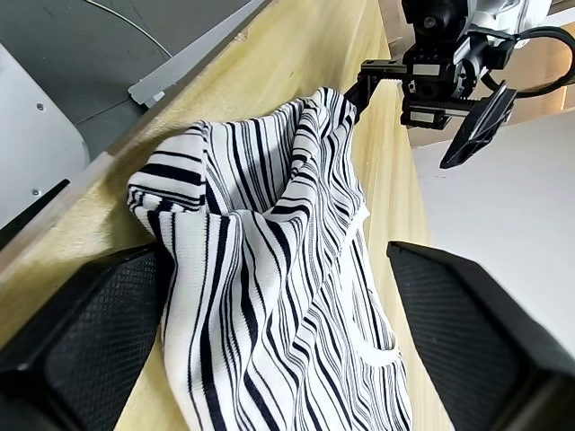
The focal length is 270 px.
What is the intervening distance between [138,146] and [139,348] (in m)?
0.06

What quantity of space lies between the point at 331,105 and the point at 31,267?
0.20m

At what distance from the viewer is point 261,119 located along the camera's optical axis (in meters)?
0.15

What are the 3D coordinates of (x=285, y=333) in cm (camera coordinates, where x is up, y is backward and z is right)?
(-4.8, -12.9, -0.1)

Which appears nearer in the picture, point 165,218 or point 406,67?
point 165,218

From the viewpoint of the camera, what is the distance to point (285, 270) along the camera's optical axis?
10.8 centimetres

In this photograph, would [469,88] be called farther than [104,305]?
Yes

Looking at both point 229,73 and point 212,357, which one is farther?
point 229,73

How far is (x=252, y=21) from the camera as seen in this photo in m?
0.17

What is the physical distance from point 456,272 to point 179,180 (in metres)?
0.08

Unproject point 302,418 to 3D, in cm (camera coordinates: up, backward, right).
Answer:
(-9.5, -13.9, 0.8)

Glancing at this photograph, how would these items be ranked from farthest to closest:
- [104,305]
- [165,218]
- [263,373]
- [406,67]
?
[406,67]
[263,373]
[165,218]
[104,305]

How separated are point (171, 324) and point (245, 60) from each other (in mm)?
143

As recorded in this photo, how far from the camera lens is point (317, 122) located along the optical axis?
0.18 metres

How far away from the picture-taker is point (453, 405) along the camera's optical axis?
0.215 ft

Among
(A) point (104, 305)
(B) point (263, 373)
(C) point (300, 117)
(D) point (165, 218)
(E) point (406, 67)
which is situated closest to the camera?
(A) point (104, 305)

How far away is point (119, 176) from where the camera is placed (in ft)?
0.28

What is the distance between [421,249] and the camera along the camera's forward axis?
0.08 meters

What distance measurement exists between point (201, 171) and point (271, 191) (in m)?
0.06

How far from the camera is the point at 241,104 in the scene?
0.14m

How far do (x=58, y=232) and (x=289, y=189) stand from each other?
91mm

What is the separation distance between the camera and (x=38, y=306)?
0.07 m

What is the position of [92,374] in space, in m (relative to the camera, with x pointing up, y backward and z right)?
(-0.030, -0.056, -0.040)
